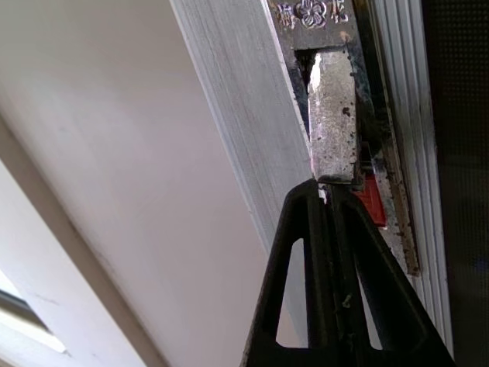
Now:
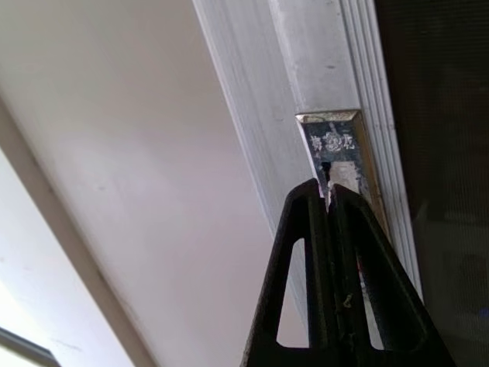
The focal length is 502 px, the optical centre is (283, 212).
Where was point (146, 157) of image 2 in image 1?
[108, 93]
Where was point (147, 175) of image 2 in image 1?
[111, 114]
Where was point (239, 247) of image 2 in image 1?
[217, 194]
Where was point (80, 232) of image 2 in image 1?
[46, 180]
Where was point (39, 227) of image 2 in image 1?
[1, 175]
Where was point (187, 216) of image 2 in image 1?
[157, 160]
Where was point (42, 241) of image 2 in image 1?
[6, 191]
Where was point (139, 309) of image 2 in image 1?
[116, 262]
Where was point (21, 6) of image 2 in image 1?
out of view
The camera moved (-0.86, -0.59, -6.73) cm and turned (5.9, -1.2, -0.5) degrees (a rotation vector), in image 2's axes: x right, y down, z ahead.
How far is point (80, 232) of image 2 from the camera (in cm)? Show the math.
Same point in image 1: (46, 180)
Lens distortion: small
Without the rotation = (46, 180) rotated by (-5.9, 1.2, 0.5) degrees = (59, 230)
Parallax in x = 59 - 80 = -21 px
Pixels from centre = 59 - 283 = -224 px
Depth = (focal length * move right - pixels from centre * move ahead) / parallax = (502 * (-0.86) - (-224) * (-6.73)) / (-21) = (-431.72 - 1507.52) / (-21) = -1939.24 / (-21) = 92.3 cm
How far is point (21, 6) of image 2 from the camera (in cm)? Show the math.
Same point in image 1: out of view, so can't triangulate
Estimated depth ≈ 61.8 cm
